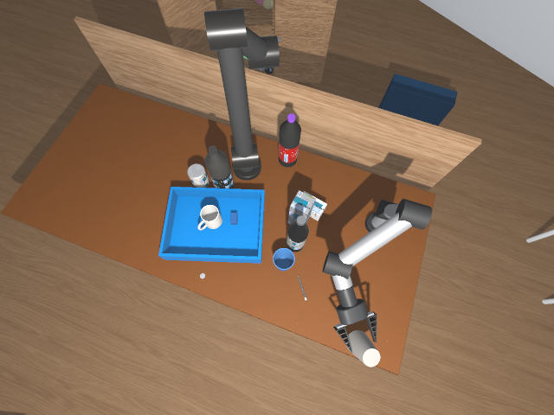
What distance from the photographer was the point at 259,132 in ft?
5.35

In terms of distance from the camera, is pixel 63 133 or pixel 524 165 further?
pixel 524 165

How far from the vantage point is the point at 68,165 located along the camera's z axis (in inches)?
55.96

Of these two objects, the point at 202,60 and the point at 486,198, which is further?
the point at 486,198

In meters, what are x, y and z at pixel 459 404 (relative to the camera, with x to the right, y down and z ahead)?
(0.975, 1.054, 1.637)

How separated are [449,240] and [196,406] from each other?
1790 millimetres

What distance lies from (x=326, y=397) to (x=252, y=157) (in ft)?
4.37

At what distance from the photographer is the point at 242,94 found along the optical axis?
104.5cm

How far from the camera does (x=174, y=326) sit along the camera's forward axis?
5.778 feet

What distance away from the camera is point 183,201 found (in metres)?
1.36

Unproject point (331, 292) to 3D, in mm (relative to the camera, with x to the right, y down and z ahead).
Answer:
(220, 341, 1225)

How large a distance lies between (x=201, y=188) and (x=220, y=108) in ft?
1.63

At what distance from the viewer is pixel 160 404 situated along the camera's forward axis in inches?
63.76

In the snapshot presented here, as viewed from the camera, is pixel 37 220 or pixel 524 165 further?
pixel 524 165

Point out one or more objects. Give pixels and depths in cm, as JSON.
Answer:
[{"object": "box", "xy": [301, 207], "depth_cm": 114.0}, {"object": "can", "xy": [198, 175], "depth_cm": 128.7}, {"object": "bottle", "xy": [289, 141], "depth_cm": 123.5}, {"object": "mug", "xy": [209, 215], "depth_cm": 133.2}]

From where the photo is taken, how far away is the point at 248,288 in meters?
1.23

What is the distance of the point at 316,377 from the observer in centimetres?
167.5

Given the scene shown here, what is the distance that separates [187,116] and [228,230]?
0.64 metres
